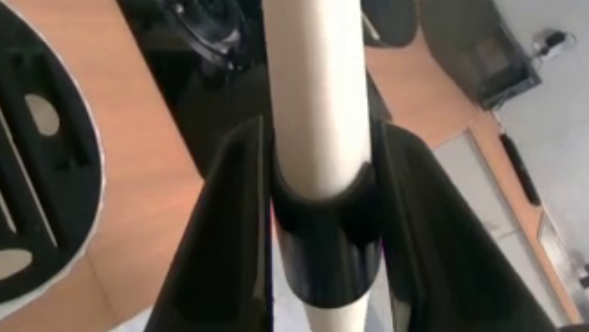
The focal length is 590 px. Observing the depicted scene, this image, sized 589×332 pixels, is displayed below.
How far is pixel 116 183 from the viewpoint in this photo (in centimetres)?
53.5

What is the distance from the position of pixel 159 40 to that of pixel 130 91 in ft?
0.38

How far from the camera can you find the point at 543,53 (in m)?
2.11

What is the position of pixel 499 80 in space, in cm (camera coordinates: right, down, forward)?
(66.9, -28.0, 194.8)

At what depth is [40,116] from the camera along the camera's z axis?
0.23m

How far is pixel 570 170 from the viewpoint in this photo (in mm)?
2156

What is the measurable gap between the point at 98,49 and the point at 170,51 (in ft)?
0.42

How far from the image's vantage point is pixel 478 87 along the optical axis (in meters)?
1.97

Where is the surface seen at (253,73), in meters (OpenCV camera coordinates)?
(-0.064, -0.139, 0.885)

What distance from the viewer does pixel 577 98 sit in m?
2.11

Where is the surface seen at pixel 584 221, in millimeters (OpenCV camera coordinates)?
(1055, 202, 2167)

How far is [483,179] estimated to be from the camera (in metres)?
1.81

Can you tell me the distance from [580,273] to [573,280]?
121mm

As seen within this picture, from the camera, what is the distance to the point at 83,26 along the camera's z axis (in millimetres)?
606

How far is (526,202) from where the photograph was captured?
2.02 m

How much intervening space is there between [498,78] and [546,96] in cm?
31.5
